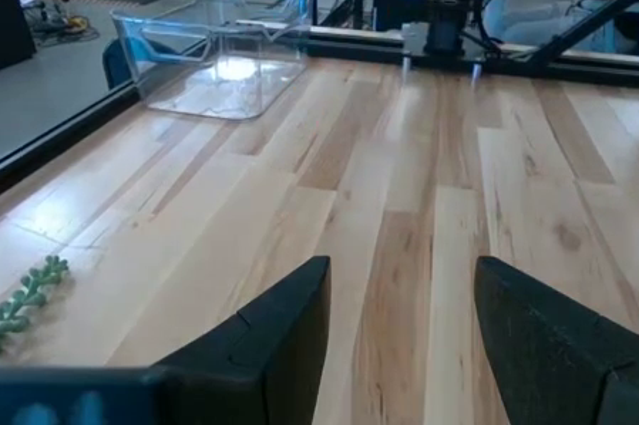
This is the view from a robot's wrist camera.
1. What planar nudge makes the fingers point straight at the basket @ (214, 53)? (Unit: centimetres) Roughly is fine.
left 17; up 3
2. How deep is the basket @ (214, 53) relative to the fingertips, in the gripper's pointing direction? (Unit: centimetres) Roughly is fine. Number only.
41
